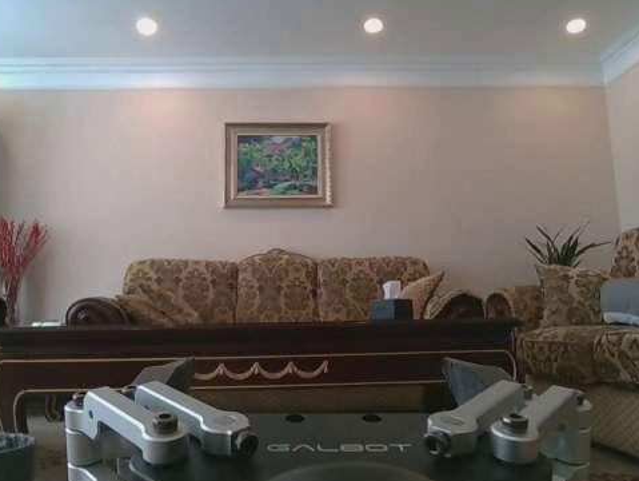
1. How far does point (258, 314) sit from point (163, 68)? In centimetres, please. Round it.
202 cm
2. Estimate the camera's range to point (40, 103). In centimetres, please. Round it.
382 cm
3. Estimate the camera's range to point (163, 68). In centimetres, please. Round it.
391 cm
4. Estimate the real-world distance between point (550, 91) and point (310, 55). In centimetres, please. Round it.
190 cm
